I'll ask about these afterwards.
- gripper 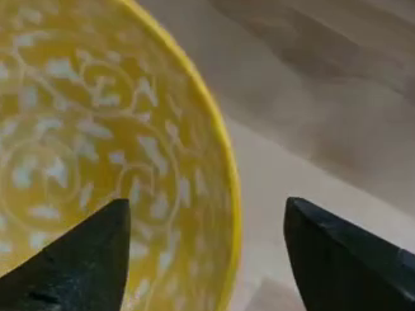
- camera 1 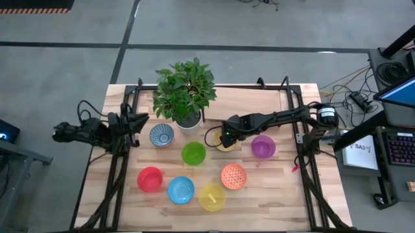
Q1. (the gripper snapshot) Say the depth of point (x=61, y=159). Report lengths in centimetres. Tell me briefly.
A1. Estimated at 14.5 centimetres.

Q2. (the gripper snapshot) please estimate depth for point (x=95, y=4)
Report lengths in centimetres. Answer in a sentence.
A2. Its depth is about 10.0 centimetres.

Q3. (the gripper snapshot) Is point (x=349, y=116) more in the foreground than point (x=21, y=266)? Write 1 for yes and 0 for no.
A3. 0

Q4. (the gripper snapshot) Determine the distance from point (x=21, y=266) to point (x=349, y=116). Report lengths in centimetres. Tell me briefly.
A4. Roughly 12.2 centimetres.

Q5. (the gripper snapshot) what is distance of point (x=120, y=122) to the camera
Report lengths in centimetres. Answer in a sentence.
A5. The depth is 14.0 centimetres.

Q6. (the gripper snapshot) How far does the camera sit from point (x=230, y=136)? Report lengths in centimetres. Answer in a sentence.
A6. I'd say 15.1 centimetres.

